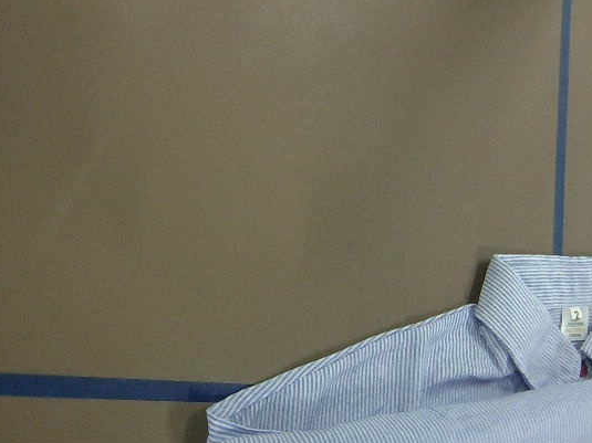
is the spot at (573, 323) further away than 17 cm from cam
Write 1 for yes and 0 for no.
1

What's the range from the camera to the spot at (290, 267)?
approximately 28.5 cm

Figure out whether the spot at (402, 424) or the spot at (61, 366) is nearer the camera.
the spot at (61, 366)

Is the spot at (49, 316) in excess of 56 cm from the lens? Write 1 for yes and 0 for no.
0

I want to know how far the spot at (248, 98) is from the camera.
approximately 28.1 cm

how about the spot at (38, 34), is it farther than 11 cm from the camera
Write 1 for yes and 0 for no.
1

